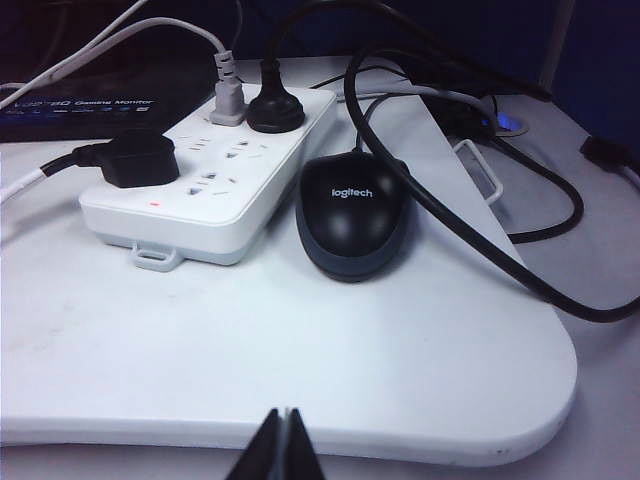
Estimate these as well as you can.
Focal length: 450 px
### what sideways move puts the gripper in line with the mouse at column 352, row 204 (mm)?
19 millimeters to the right to line up with the mouse at column 352, row 204.

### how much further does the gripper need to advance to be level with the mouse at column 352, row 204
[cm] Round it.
It's 13 centimeters.

